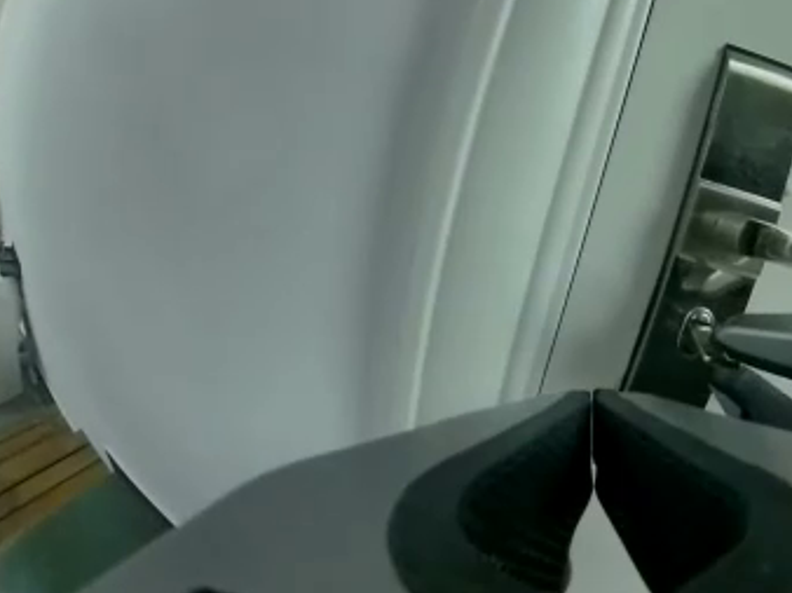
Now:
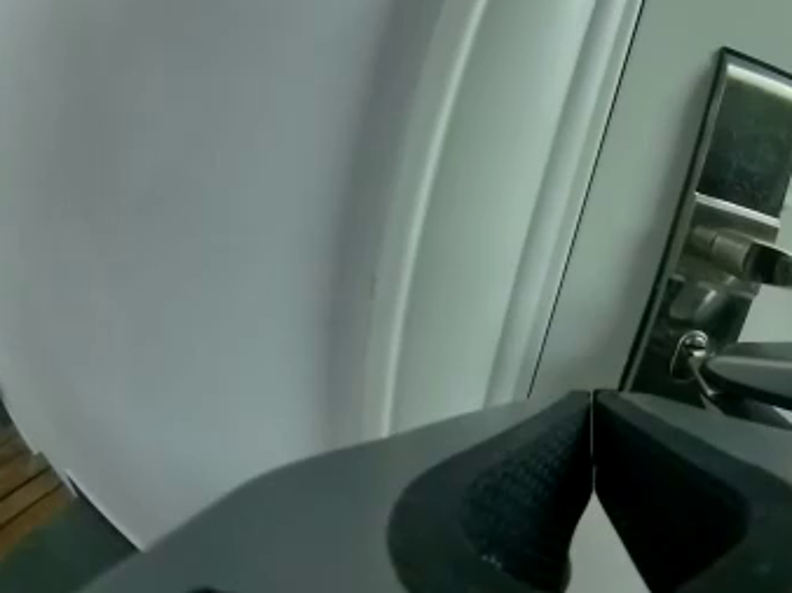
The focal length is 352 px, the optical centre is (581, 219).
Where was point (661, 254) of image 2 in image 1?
[669, 237]
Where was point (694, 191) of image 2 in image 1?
[699, 177]
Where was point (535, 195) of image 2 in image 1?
[554, 181]
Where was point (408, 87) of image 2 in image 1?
[443, 87]
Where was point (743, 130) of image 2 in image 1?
[745, 120]
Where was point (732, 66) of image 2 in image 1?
[734, 62]
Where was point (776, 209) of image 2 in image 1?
[778, 194]
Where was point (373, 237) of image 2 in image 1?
[411, 219]
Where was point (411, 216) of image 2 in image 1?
[444, 199]
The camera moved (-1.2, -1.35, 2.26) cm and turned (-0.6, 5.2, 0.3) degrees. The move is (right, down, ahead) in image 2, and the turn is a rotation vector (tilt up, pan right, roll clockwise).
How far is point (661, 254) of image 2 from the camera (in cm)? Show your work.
Same point in image 1: (669, 237)
Lens distortion: small
Corrected for the turn = (669, 237) rotated by (0.6, -5.2, -0.3) degrees = (636, 233)
Disparity in x = 636 - 661 = -25 px
Pixels from centre = 636 - 581 = 55 px
Depth = (focal length * move right - pixels from centre * move ahead) / disparity = (352 * (-1.2) - 55 * 2.26) / (-25) = (-422.4 - 124.3) / (-25) = -546.7 / (-25) = 21.9 cm
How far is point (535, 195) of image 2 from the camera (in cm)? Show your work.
Same point in image 1: (554, 181)
Lens distortion: small
Corrected for the turn = (554, 181) rotated by (0.6, -5.2, -0.3) degrees = (521, 177)
Disparity in y = 177 - 195 = -18 px
Pixels from centre = 177 - 219 = -42 px
Depth = (focal length * move down - pixels from centre * move ahead) / disparity = (352 * (-1.35) - (-42) * 2.26) / (-18) = (-475.2 - (-94.92)) / (-18) = -380.28 / (-18) = 21.1 cm
